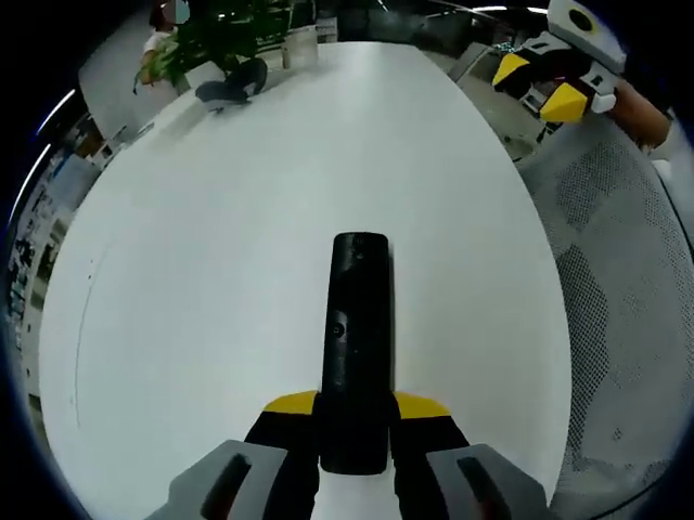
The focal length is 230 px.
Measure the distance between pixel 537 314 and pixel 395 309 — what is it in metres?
0.126

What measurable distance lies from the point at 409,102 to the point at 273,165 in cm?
25.2

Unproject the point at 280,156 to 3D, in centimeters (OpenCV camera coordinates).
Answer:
(-9.0, -13.9, 22.5)

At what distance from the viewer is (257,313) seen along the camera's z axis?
6.02 inches

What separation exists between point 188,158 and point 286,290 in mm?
300

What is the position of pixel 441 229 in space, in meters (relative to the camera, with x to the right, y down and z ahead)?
(0.070, -0.041, 0.181)

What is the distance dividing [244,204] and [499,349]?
10.00 inches

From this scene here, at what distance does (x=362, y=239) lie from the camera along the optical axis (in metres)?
0.143

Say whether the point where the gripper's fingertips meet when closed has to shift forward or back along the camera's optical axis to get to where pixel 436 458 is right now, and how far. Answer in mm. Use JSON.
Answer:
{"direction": "back", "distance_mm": 72}

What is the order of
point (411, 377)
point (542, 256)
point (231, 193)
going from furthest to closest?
point (231, 193)
point (542, 256)
point (411, 377)

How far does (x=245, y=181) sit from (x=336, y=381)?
0.709 feet

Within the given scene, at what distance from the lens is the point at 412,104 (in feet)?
0.936

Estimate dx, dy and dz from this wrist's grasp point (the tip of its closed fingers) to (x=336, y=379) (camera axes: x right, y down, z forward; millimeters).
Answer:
(-9, 3, -11)

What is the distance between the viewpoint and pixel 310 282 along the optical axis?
163 mm

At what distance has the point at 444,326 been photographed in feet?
0.490

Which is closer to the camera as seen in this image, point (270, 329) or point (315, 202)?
point (270, 329)

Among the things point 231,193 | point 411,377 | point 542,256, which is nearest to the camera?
point 411,377

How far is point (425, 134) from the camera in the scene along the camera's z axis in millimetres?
243

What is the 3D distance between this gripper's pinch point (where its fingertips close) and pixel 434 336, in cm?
5.9

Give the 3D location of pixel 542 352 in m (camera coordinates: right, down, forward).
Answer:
(0.151, 0.061, 0.136)

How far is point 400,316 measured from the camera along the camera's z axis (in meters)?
0.152

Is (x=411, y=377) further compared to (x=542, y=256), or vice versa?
(x=542, y=256)

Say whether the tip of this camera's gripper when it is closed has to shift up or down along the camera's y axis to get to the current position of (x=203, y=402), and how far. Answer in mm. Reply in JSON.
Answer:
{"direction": "down", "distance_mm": 42}

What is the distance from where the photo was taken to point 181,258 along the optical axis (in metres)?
0.173

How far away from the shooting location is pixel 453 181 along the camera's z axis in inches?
8.13
